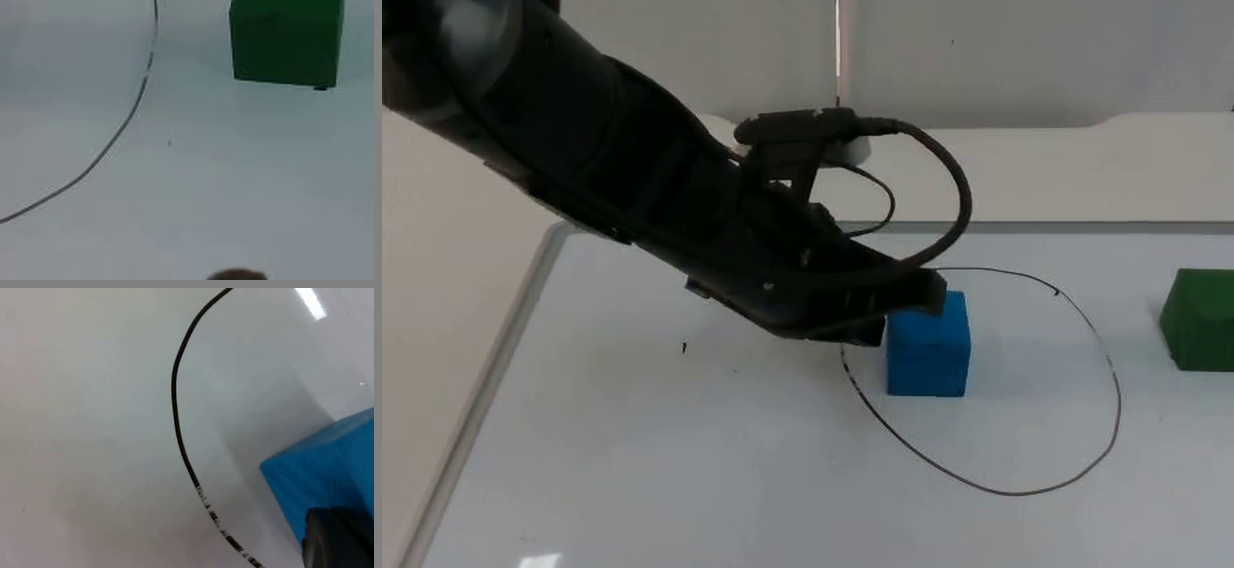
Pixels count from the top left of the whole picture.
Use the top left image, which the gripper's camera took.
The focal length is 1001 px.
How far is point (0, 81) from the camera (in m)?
0.490
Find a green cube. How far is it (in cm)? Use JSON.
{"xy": [288, 13], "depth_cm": 44.9}
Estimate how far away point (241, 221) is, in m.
0.436
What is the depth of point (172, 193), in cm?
44.6
